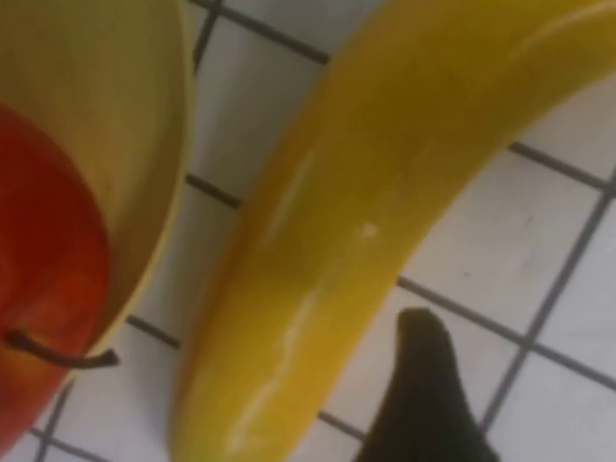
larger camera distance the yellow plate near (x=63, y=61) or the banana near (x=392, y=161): The yellow plate.
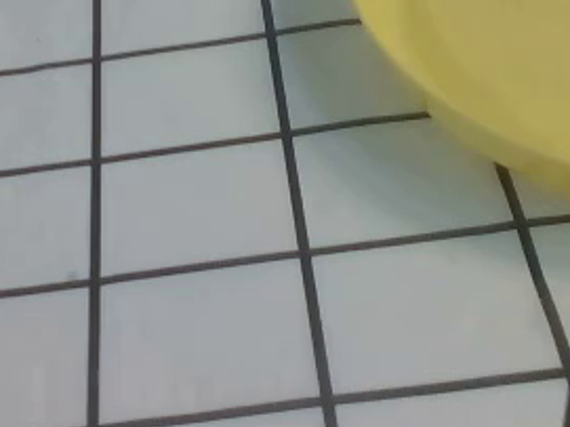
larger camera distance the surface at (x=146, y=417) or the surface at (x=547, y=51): The surface at (x=547, y=51).
